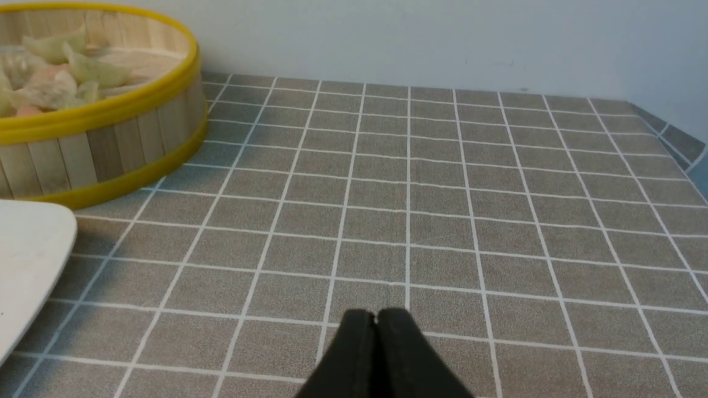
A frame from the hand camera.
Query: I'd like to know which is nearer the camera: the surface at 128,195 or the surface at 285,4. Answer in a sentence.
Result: It's the surface at 128,195.
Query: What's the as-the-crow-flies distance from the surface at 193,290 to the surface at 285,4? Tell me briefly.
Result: Roughly 0.337 m in a straight line.
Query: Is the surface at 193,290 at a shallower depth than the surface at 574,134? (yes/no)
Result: yes
